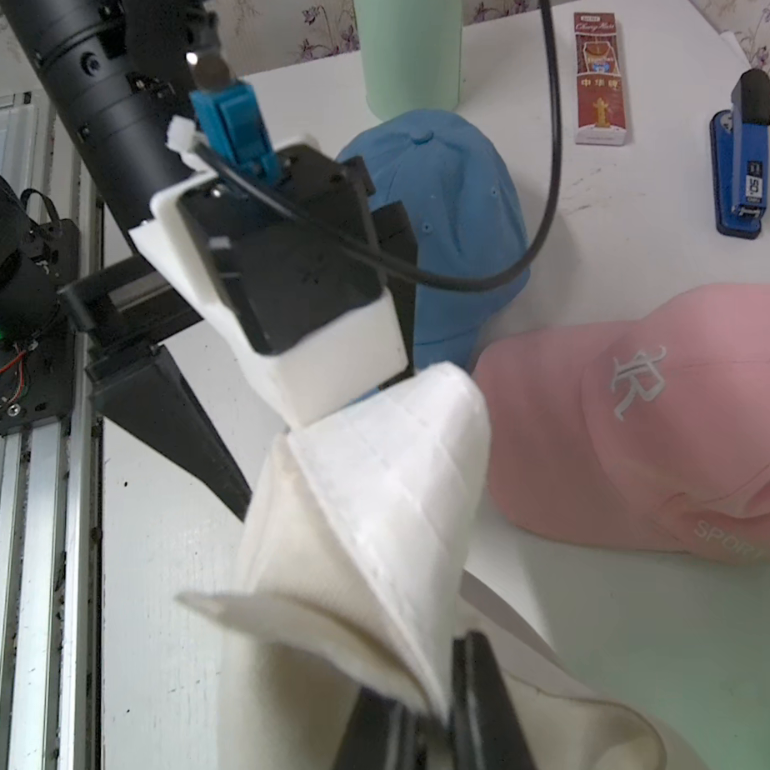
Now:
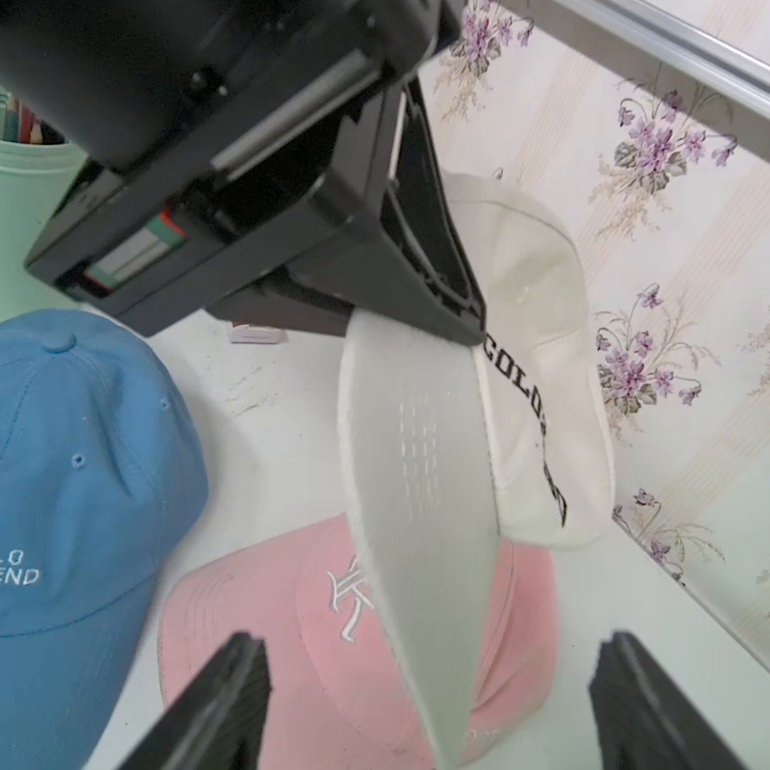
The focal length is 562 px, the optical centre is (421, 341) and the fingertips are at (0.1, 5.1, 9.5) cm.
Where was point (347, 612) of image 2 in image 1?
[622, 394]
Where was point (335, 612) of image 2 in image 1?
[612, 391]
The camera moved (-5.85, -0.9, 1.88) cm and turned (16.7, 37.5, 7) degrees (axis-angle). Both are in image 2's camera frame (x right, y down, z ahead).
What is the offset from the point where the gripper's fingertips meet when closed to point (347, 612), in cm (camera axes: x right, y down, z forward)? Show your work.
Same point in image 1: (622, 394)
Lens distortion: small
With the camera's turn undone = (622, 394) rotated by (-16.7, -37.5, -7) degrees = (256, 569)
Shift in x = 256 - 347 = -91 px
Pixels from centre = 256 - 421 = -165 px
Depth = (focal length * move right - pixels from centre * move ahead) / shift = (562 * (-5.85) - (-165) * 1.88) / (-91) = (-3287.7 - (-310.2)) / (-91) = -2977.5 / (-91) = 32.7 cm
Right of the camera ≈ -4.3 cm
Down from the camera ≈ 14.7 cm
Offset = (right, down, depth) - fingertips = (-4.3, 14.7, 32.7) - (0.1, 5.1, 9.5) = (-4.4, 9.6, 23.2) cm
Between the fingers? no
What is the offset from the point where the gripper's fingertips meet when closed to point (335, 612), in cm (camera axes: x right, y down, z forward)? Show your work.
Same point in image 1: (612, 391)
Lens distortion: small
With the camera's turn undone = (612, 391) rotated by (-16.7, -37.5, -7) degrees = (245, 569)
Shift in x = 245 - 335 = -90 px
Pixels from centre = 245 - 421 = -176 px
Depth = (focal length * move right - pixels from centre * move ahead) / shift = (562 * (-5.85) - (-176) * 1.88) / (-90) = (-3287.7 - (-330.88)) / (-90) = -2956.82 / (-90) = 32.9 cm
Right of the camera ≈ -5.0 cm
Down from the camera ≈ 14.8 cm
Offset = (right, down, depth) - fingertips = (-5.0, 14.8, 32.9) - (0.1, 5.1, 9.5) = (-5.1, 9.7, 23.4) cm
Between the fingers? no
